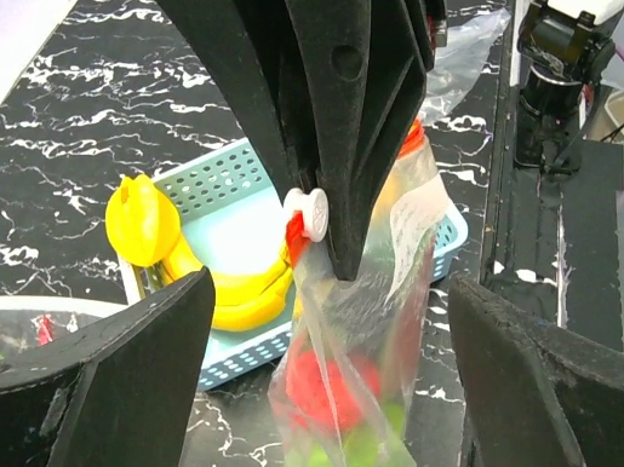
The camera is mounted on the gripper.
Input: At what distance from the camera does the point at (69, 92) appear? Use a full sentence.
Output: The depth at the point at (69, 92) is 70.6 centimetres.
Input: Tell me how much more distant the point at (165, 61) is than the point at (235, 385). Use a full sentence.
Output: Subtracting the depth of the point at (235, 385) from that of the point at (165, 61) gives 24.7 centimetres.
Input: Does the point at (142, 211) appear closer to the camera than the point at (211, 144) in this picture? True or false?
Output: true
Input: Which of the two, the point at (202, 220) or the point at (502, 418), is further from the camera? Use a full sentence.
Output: In this photo, of the point at (202, 220) and the point at (502, 418), the more distant one is the point at (202, 220).
